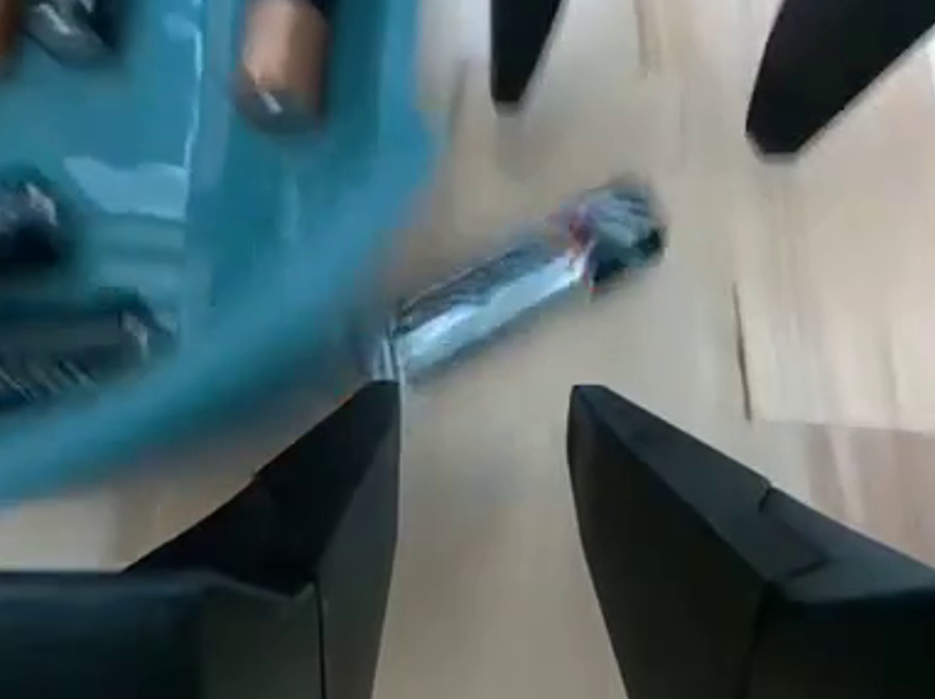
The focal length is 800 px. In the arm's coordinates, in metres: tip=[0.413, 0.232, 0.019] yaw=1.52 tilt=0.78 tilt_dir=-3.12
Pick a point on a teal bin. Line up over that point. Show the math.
Teal bin: pixel (241, 219)
Going straight down, the gripper lands at: (493, 439)
Gap right in the picture ≈ -0.040 m
Gap up in the picture ≈ 0.036 m
Picture right, in the arm's axes = (cos(yaw), sin(yaw)) = (cos(1.52), sin(1.52)) = (0.051, 0.999)
Picture up, in the arm's axes = (-sin(yaw), cos(yaw)) = (-0.999, 0.051)
Move = gap right × picture right + gap up × picture up = -0.040 × (0.051, 0.999) + 0.036 × (-0.999, 0.051) = (-0.038, -0.038) m
Target = tip + move = (0.413, 0.232) + (-0.038, -0.038) = (0.375, 0.194) m
Distance to move = √((-0.038)² + (-0.038)²) = 0.054 m
Lined up before moving (within 0.02 m)? 0.054 ≥ 0.02, so no
